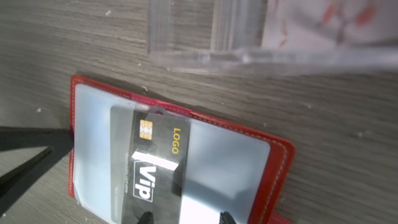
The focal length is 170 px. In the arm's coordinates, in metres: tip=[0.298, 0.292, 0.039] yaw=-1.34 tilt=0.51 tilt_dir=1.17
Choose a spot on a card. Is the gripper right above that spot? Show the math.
Card: pixel (159, 169)
Where the gripper would land: (195, 204)
Offset right in the picture: about -0.024 m
Offset up in the picture: about 0.018 m
Picture right, in the arm's axes = (cos(yaw), sin(yaw)) = (cos(-1.34), sin(-1.34)) = (0.229, -0.973)
Picture up, in the arm's axes = (-sin(yaw), cos(yaw)) = (0.973, 0.229)
Move = offset right * picture right + offset up * picture up = -0.024 * (0.229, -0.973) + 0.018 * (0.973, 0.229) = (0.012, 0.027) m
Target = tip + move = (0.298, 0.292) + (0.012, 0.027) = (0.310, 0.319) m
Distance to move = sqrt(0.012^2 + 0.027^2) = 0.030 m
Lined up (within 0.02 m)? 0.030 >= 0.02, so no
